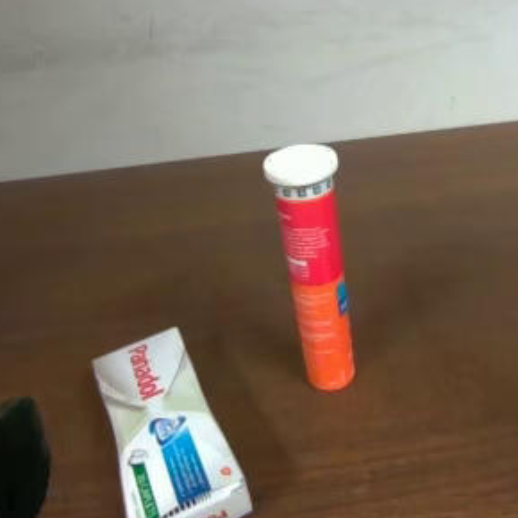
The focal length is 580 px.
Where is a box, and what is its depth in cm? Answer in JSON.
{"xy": [181, 476], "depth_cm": 24.9}
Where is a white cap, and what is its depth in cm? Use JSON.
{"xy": [300, 165], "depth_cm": 26.7}
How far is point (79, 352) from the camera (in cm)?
37.7
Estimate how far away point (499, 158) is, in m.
0.556
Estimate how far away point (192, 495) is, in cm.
24.3
